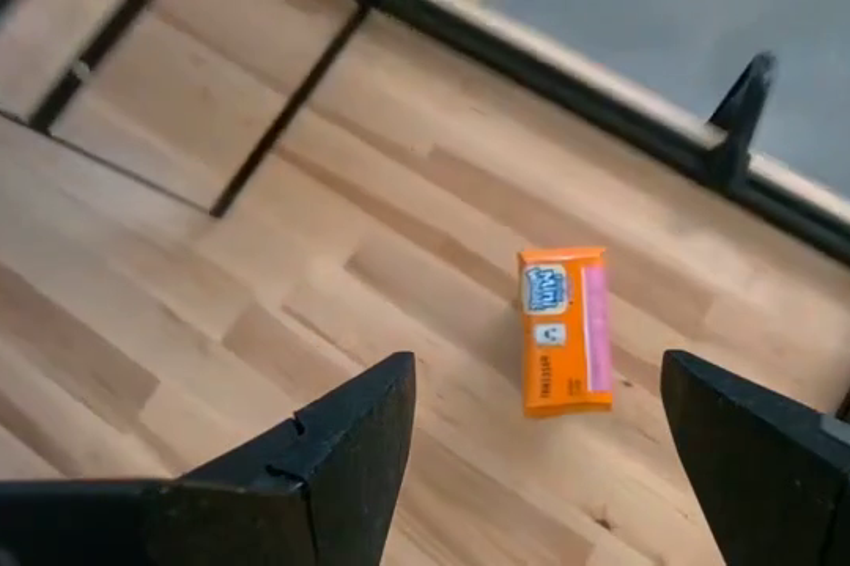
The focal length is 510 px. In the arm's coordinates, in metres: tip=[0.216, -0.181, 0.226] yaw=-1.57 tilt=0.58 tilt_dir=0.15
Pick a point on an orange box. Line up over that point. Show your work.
Orange box: pixel (565, 316)
Going straight down, the gripper lands at: (547, 382)
Error right in the picture ~ 0.009 m
Error up in the picture ~ 0.028 m
Picture right, in the arm's axes = (cos(yaw), sin(yaw)) = (cos(-1.57), sin(-1.57)) = (0.001, -1.000)
Picture up, in the arm's axes = (-sin(yaw), cos(yaw)) = (1.000, 0.001)
Move = error right * picture right + error up * picture up = 0.009 * (0.001, -1.000) + 0.028 * (1.000, 0.001) = (0.028, -0.009) m
Target = tip + move = (0.216, -0.181) + (0.028, -0.009) = (0.244, -0.190) m
Distance to move = sqrt(0.028**2 + (-0.009)**2) = 0.029 m
Lined up before moving (within 0.02 m)? 0.029 >= 0.02, so no
